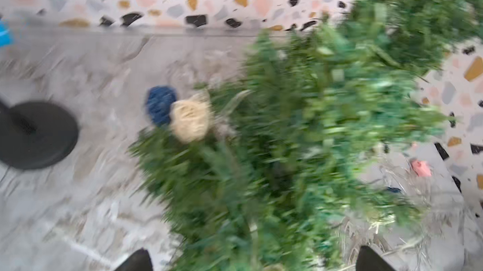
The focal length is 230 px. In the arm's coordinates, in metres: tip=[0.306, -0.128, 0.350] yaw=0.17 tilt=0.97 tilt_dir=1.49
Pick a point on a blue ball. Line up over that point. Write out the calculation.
Blue ball: pixel (162, 95)
Where the gripper would land: (188, 252)
Gap right in the picture ≈ -0.055 m
Gap up in the picture ≈ 0.107 m
Picture right, in the arm's axes = (cos(yaw), sin(yaw)) = (cos(0.17), sin(0.17)) = (0.986, 0.169)
Picture up, in the arm's axes = (-sin(yaw), cos(yaw)) = (-0.169, 0.986)
Move = gap right × picture right + gap up × picture up = -0.055 × (0.986, 0.169) + 0.107 × (-0.169, 0.986) = (-0.072, 0.096) m
Goal = tip + move = (0.306, -0.128) + (-0.072, 0.096) = (0.234, -0.032) m
Length of the move = √((-0.072)² + 0.096²) = 0.120 m
Lined up already (within 0.02 m)? 0.120 ≥ 0.02, so no
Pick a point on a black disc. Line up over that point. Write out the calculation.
Black disc: pixel (36, 150)
Where the gripper would land: (188, 252)
Gap right in the picture ≈ -0.249 m
Gap up in the picture ≈ 0.137 m
Picture right, in the arm's axes = (cos(yaw), sin(yaw)) = (cos(0.17), sin(0.17)) = (0.986, 0.169)
Picture up, in the arm's axes = (-sin(yaw), cos(yaw)) = (-0.169, 0.986)
Move = gap right × picture right + gap up × picture up = -0.249 × (0.986, 0.169) + 0.137 × (-0.169, 0.986) = (-0.269, 0.093) m
Goal = tip + move = (0.306, -0.128) + (-0.269, 0.093) = (0.037, -0.035) m
Length of the move = √((-0.269)² + 0.093²) = 0.285 m
Lined up already (within 0.02 m)? 0.285 ≥ 0.02, so no
